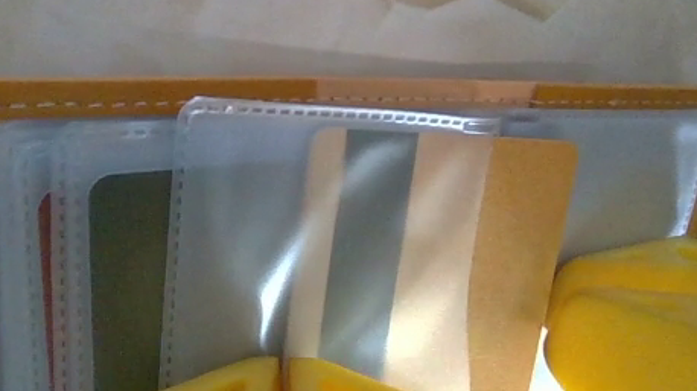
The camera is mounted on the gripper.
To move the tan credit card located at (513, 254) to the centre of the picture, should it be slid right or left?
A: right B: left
B

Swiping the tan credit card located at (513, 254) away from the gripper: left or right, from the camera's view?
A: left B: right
B

